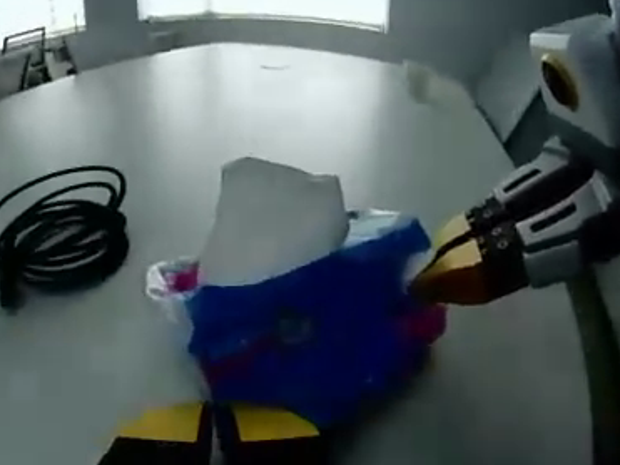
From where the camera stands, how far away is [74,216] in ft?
0.789

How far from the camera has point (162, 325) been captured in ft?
0.586

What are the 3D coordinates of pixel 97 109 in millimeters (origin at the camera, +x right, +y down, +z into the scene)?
(-339, -206, 478)

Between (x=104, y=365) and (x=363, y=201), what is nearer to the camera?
(x=104, y=365)

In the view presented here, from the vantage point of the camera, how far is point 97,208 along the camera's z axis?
0.796 feet

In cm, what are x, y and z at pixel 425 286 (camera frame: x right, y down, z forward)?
(6.2, 2.8, 18.1)

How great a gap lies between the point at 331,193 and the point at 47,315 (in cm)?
18.1

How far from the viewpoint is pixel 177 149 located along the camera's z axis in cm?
35.6

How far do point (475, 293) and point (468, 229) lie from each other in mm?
38

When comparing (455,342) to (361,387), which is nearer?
(361,387)

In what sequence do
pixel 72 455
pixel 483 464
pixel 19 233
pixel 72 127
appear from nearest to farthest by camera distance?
1. pixel 72 455
2. pixel 483 464
3. pixel 19 233
4. pixel 72 127

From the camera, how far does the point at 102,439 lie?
0.396 ft

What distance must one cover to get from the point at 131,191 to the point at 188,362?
18.6cm

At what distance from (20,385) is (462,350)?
0.815ft

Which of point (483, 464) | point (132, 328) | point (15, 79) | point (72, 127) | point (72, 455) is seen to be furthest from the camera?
point (15, 79)

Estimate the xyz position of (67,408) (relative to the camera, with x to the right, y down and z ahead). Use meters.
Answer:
(-0.114, 0.089, 0.127)

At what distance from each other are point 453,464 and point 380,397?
2.12 inches

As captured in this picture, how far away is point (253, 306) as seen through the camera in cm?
12.6

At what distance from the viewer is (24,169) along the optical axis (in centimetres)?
31.5

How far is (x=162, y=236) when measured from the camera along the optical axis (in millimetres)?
238

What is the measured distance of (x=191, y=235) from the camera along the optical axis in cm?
24.3

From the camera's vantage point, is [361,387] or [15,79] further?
[15,79]

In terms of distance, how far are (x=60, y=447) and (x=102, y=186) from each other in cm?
22.1
